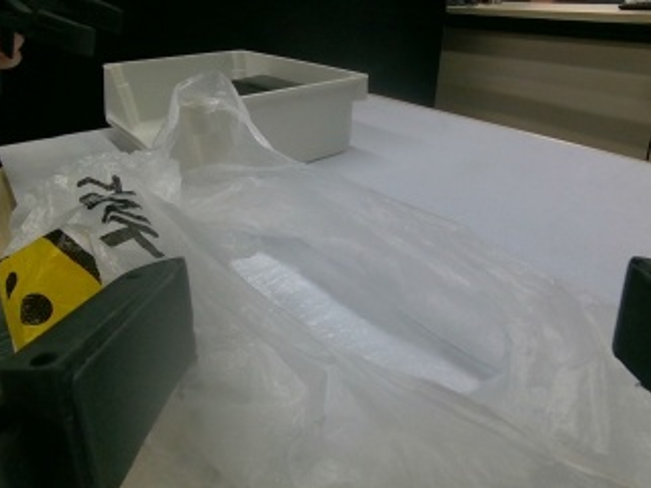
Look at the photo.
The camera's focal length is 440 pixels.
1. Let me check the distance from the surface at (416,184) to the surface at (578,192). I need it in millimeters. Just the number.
145
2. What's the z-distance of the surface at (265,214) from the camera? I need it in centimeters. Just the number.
36.0
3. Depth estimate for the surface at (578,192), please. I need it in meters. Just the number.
0.375
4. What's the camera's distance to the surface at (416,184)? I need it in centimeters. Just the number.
41.0
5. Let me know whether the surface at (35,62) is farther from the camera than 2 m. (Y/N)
N
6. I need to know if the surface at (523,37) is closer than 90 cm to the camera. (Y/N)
N
